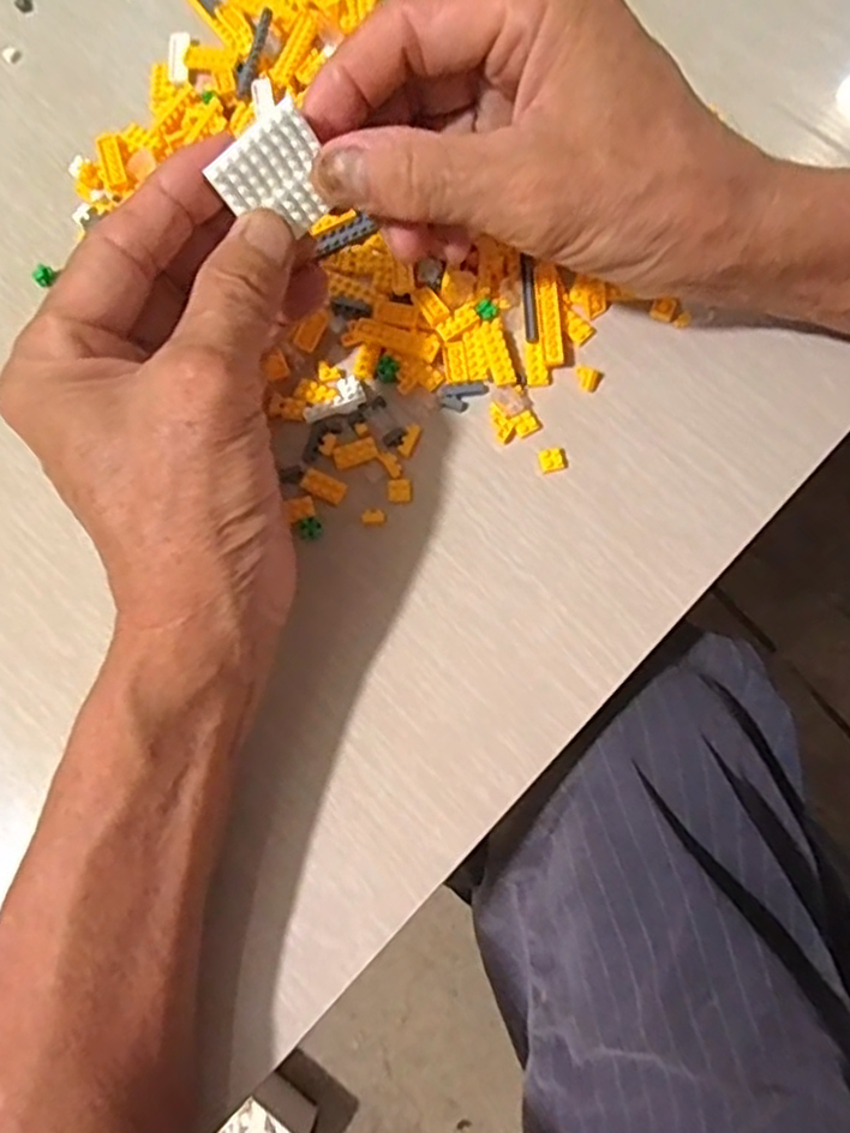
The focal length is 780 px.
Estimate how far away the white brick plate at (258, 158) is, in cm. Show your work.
Edge pixels: (315, 135), (235, 216)
True size ≈ 3.4 cm
Size in pixels = √((315 - 235)² + (216 - 135)²) = 114 px
Depth = focal length × true size / size in pixels = 780 × 3.4 / 114 = 23.3 cm
